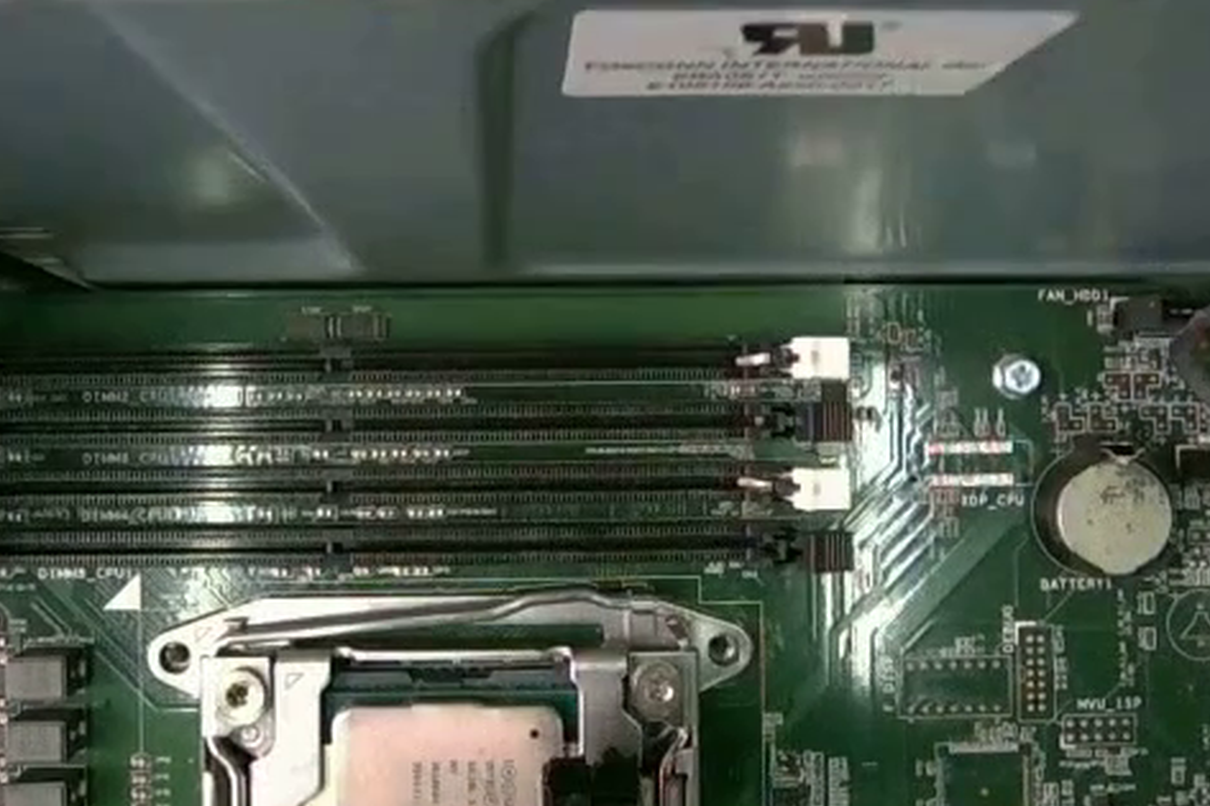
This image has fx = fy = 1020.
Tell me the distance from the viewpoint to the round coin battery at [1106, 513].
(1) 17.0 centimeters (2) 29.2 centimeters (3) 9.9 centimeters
1
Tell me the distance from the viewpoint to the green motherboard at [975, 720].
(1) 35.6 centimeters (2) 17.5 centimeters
2
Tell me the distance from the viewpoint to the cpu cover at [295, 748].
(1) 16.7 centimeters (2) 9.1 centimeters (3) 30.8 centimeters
1
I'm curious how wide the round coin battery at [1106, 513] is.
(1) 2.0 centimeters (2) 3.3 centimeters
1
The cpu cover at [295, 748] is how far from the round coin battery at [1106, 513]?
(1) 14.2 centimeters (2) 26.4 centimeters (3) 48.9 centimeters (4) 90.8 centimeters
1
